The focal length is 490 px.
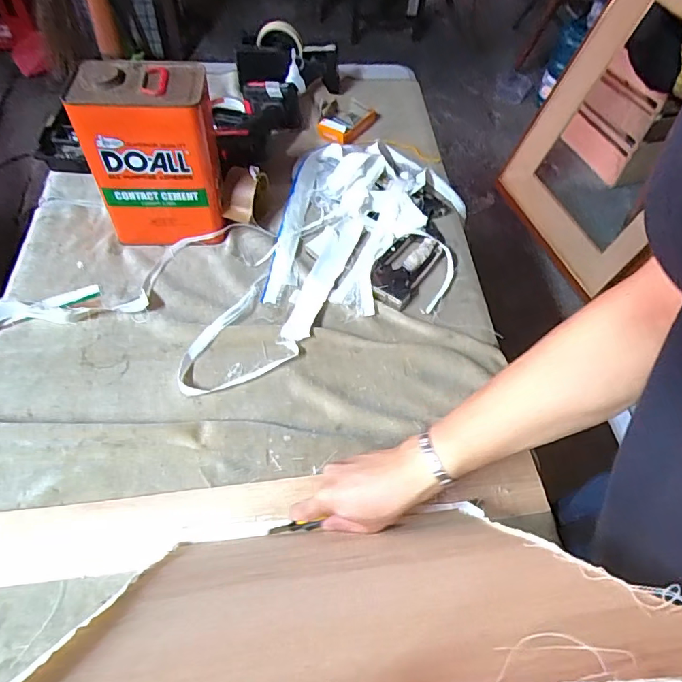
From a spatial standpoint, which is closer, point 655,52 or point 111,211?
point 111,211

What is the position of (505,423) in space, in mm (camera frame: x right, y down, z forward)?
(134, 67, 401)

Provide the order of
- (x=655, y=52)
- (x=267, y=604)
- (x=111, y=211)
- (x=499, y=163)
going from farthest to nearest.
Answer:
1. (x=499, y=163)
2. (x=655, y=52)
3. (x=111, y=211)
4. (x=267, y=604)

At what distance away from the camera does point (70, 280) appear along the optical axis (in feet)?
2.401

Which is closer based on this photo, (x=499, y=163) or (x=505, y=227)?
(x=505, y=227)

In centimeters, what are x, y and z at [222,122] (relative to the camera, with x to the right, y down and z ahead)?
(-22.8, -41.9, 94.4)

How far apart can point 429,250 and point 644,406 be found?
0.478 m

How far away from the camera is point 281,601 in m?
0.300

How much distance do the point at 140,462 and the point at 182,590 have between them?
259 mm

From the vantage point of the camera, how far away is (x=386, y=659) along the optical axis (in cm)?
20.7

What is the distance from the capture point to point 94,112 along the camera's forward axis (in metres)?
0.601

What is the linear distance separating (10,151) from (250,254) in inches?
67.19

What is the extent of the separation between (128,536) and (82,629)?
10.41 inches

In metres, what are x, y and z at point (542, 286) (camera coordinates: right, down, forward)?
(0.701, -0.191, 1.711)

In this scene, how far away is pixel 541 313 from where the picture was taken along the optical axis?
1.628 m

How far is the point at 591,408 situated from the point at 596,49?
66.71 inches

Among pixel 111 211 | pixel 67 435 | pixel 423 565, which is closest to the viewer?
pixel 423 565

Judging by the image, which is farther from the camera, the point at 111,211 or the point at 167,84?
the point at 111,211

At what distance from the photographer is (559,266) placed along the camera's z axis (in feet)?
5.761

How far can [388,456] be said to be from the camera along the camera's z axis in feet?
1.502

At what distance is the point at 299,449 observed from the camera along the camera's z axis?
59.2 cm

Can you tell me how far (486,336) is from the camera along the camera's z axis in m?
0.697

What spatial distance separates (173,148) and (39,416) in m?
0.378
